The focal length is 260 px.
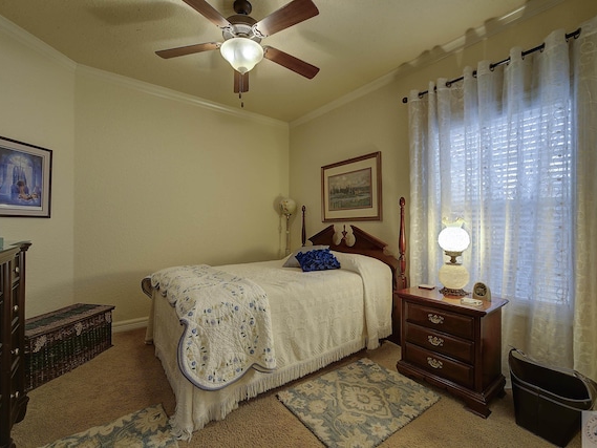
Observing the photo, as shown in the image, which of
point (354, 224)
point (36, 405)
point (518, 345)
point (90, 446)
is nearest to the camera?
point (90, 446)

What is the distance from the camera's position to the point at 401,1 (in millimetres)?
1886

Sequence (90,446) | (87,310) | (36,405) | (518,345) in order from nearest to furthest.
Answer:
(90,446) < (36,405) < (518,345) < (87,310)

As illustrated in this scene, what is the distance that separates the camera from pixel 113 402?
1671mm

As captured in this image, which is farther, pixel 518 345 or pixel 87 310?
pixel 87 310

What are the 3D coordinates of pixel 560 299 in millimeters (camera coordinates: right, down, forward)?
(1678, 486, 1748)

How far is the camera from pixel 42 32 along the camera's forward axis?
2.07 metres

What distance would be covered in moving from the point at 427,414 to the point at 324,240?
83.9 inches

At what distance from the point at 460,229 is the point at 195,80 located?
2964 mm

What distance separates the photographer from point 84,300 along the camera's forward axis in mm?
2573

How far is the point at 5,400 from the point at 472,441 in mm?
2289

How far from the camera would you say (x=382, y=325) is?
2457 mm

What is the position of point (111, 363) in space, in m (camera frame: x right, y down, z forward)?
(-1.59, 1.18, 2.14)

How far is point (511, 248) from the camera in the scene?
191 centimetres

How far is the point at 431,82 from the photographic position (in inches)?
94.0

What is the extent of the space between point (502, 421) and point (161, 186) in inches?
140

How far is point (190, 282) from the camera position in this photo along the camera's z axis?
1.79 meters

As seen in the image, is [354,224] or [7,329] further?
[354,224]

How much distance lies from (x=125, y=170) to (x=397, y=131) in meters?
2.98

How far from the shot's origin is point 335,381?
1.95 meters

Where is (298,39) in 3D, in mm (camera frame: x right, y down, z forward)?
(-7, -1584, 2235)

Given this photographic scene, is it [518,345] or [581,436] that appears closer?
[581,436]

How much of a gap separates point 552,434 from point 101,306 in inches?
133
